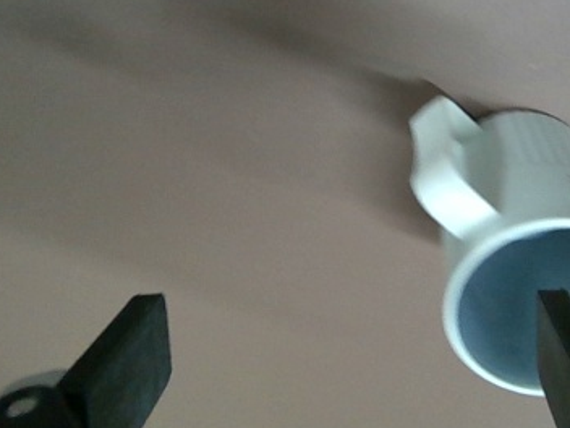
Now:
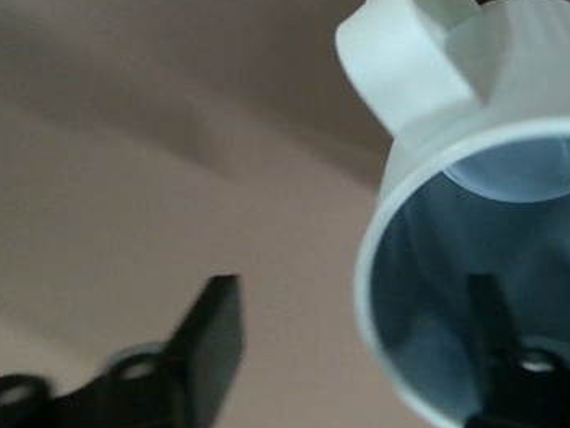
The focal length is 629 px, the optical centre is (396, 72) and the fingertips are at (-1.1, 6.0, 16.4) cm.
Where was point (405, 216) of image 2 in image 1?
[469, 284]
